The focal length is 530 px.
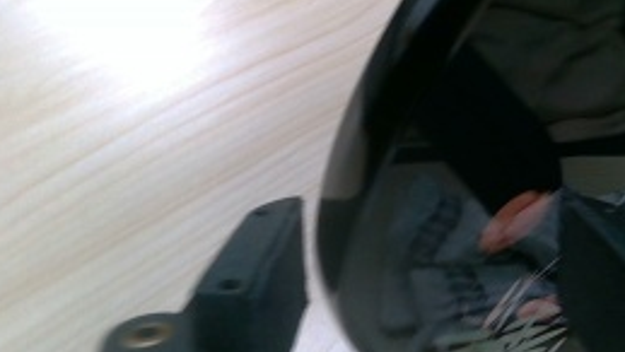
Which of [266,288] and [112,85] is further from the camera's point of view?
[112,85]

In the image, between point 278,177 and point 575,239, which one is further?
point 278,177

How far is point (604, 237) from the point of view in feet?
0.25

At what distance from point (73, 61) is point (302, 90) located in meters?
0.12

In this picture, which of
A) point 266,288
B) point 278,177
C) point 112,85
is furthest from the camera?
point 112,85

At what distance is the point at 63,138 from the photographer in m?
0.26

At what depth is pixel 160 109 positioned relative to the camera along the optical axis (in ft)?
0.88

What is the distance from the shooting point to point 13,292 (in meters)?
0.21

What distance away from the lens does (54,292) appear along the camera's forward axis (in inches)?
8.31

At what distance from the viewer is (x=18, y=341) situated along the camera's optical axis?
20.0 cm

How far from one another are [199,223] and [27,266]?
65 millimetres

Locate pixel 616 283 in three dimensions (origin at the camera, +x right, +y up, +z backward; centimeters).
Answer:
(4.6, -1.6, -7.3)

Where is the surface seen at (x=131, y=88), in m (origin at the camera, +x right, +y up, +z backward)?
(-0.088, 0.043, -0.276)

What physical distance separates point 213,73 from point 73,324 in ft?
0.46

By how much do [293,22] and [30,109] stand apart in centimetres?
14.1

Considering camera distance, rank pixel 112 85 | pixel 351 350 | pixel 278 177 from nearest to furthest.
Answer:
pixel 351 350 < pixel 278 177 < pixel 112 85

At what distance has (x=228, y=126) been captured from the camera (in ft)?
0.86

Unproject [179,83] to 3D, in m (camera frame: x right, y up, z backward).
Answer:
(-0.065, 0.046, -0.279)

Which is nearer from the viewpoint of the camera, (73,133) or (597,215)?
(597,215)

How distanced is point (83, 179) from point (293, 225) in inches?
6.99

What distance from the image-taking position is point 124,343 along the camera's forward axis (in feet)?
0.24

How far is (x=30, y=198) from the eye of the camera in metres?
0.24

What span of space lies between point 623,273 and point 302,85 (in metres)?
0.22
